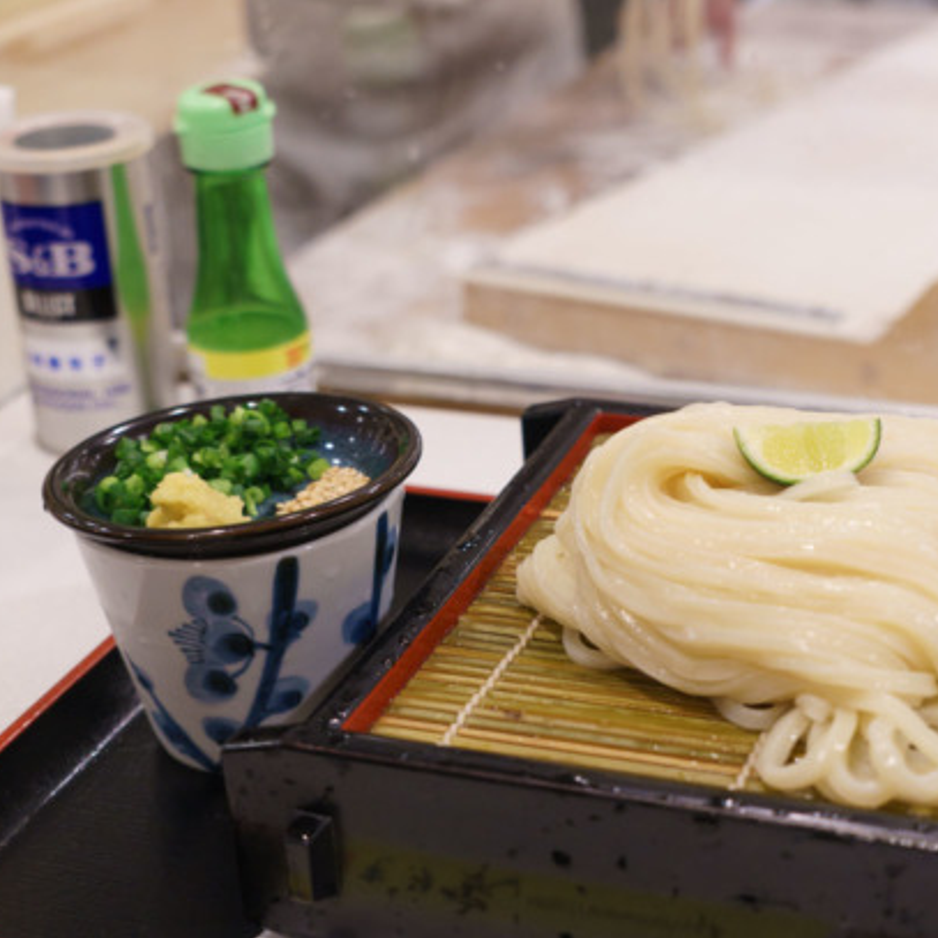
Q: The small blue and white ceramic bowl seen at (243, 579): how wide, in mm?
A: 80 mm
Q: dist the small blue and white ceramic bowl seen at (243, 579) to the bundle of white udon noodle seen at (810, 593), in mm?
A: 140 mm
